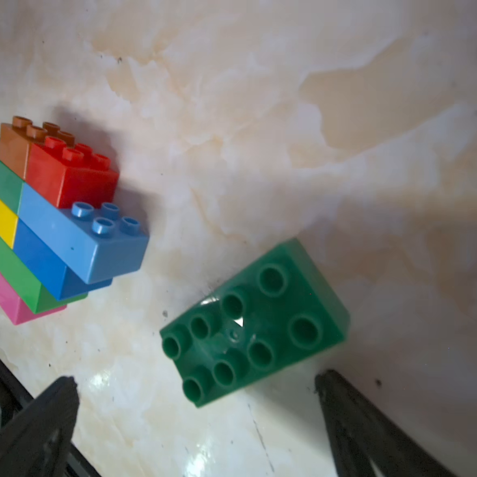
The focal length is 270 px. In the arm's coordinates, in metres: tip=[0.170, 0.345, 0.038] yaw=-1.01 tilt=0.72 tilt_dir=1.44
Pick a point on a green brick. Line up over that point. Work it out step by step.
Green brick: at (273, 317)
Going straight down, the gripper lands at: (208, 384)
Offset right in the image ≈ 0.023 m
Offset up in the image ≈ 0.027 m
Image right, in the arm's axes = (cos(yaw), sin(yaw)) = (cos(-1.01), sin(-1.01)) = (0.532, -0.847)
Image up, in the arm's axes = (-sin(yaw), cos(yaw)) = (0.847, 0.532)
Move = offset right × image right + offset up × image up = 0.023 × (0.532, -0.847) + 0.027 × (0.847, 0.532) = (0.035, -0.005) m
Target = tip + move = (0.170, 0.345) + (0.035, -0.005) = (0.205, 0.340) m
Distance to move = √(0.035² + (-0.005)²) = 0.035 m
Lined up before the move (within 0.02 m)? 0.035 ≥ 0.02, so no
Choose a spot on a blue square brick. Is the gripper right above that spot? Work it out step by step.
Blue square brick: at (98, 240)
Going straight down, the gripper lands at: (208, 384)
Offset right in the image ≈ -0.050 m
Offset up in the image ≈ 0.048 m
Image right, in the arm's axes = (cos(yaw), sin(yaw)) = (cos(-1.01), sin(-1.01)) = (0.532, -0.847)
Image up, in the arm's axes = (-sin(yaw), cos(yaw)) = (0.847, 0.532)
Move = offset right × image right + offset up × image up = -0.050 × (0.532, -0.847) + 0.048 × (0.847, 0.532) = (0.014, 0.068) m
Target = tip + move = (0.170, 0.345) + (0.014, 0.068) = (0.184, 0.413) m
Distance to move = √(0.014² + 0.068²) = 0.069 m
Lined up (within 0.02 m)? 0.069 ≥ 0.02, so no
